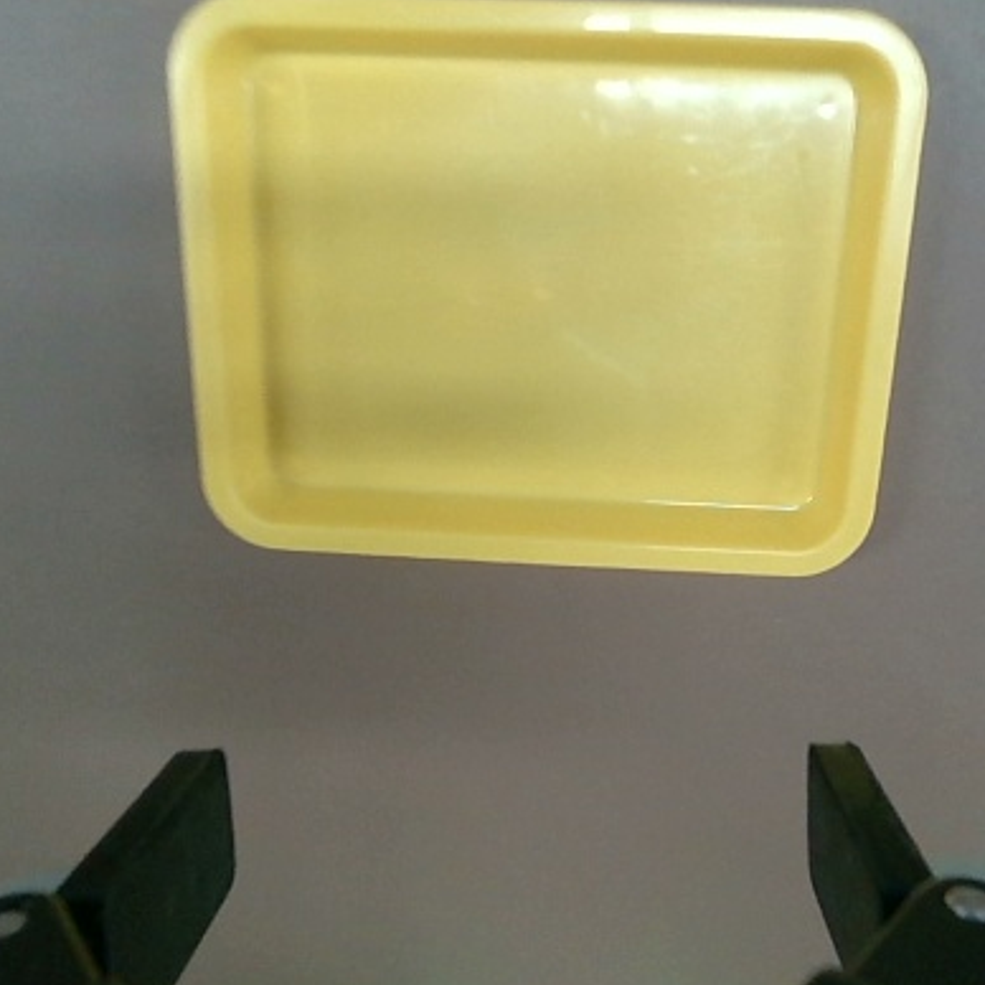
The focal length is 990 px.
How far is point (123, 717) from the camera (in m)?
0.563
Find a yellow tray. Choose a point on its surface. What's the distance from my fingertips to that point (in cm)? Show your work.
Where the fingertips would meet: at (520, 765), depth: about 16.4 cm
Yellow tray: at (547, 270), depth: about 47.8 cm
Ahead = object depth - fingertip depth = 47.8 - 16.4 = 31.4 cm
Right of the fingertips: about -0.8 cm
Down from the fingertips: about -12.6 cm
Distance = sqrt(ahead^2 + right^2 + down^2) = sqrt(31.4^2 + (-0.8)^2 + (-12.6)^2) = 33.8 cm
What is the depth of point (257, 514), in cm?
49.6
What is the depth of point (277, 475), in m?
0.515
